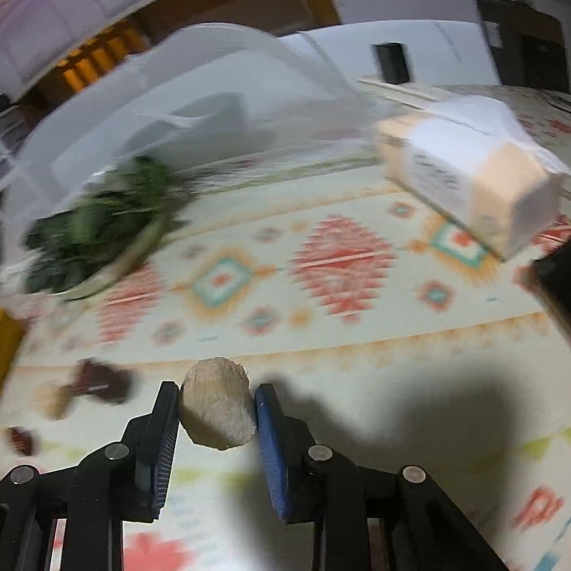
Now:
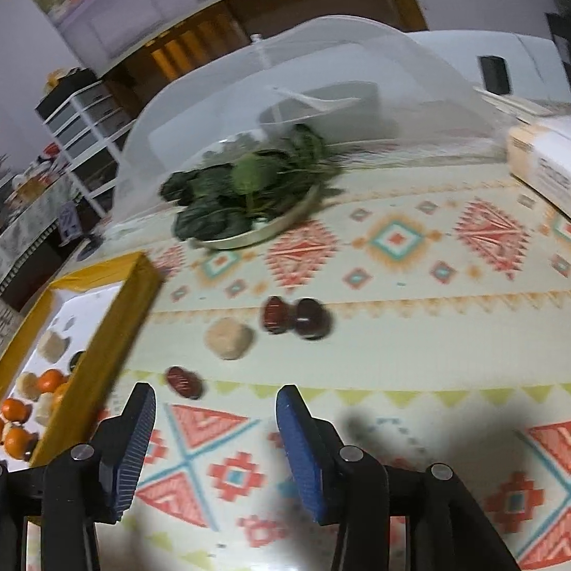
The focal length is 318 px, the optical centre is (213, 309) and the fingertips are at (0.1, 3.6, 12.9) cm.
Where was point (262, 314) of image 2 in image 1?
[73, 378]
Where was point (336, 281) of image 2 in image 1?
[148, 336]
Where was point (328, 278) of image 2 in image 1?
[142, 333]
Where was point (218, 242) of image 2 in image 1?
[60, 294]
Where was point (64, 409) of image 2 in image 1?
out of view
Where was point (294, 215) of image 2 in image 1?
[129, 259]
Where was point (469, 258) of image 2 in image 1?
[299, 298]
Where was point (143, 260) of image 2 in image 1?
[3, 316]
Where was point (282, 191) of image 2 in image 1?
[113, 236]
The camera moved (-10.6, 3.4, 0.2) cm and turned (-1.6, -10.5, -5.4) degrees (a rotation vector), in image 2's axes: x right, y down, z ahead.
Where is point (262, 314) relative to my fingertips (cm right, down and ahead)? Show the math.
In image 1: (73, 378)
Lens distortion: too large to triangulate
Depth by eye ≈ 23.9 cm
Right of the camera = (x − centre x) × depth ÷ focal length = (262 − 213) × 23.9 ÷ 318 = 3.7 cm
Down from the camera = (y − centre y) × depth ÷ focal length = (314 − 309) × 23.9 ÷ 318 = 0.4 cm
Offset = (right, down, depth) − fingertips = (3.7, 0.4, 23.9) − (0.1, 3.6, 12.9) = (3.6, -3.2, 11.0) cm
If I closed now, would that point be between the fingertips? no
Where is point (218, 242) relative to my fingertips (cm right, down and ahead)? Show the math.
In image 1: (60, 294)
Lens distortion: too large to triangulate
Depth by eye ≈ 33.4 cm
Right of the camera ≈ 0.5 cm
Down from the camera ≈ -7.2 cm
Offset = (right, down, depth) − fingertips = (0.5, -7.2, 33.4) − (0.1, 3.6, 12.9) = (0.4, -10.8, 20.5) cm
If I closed now, would that point be between the fingertips? no
